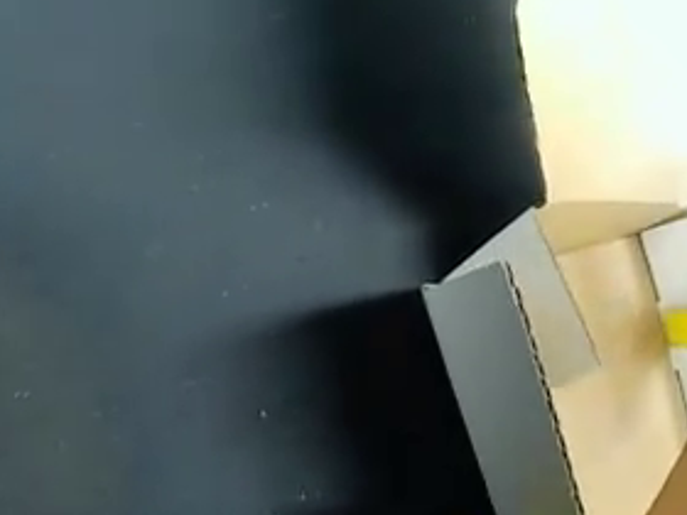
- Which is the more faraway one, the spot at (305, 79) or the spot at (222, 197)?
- the spot at (305, 79)
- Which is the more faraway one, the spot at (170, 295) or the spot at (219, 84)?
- the spot at (219, 84)
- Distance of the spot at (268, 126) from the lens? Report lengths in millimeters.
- ~129 mm
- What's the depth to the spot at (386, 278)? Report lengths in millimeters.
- ~140 mm
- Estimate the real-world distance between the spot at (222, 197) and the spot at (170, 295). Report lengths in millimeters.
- ~26 mm
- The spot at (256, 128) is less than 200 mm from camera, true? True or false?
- true
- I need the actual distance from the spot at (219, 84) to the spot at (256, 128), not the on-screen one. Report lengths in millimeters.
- ~15 mm
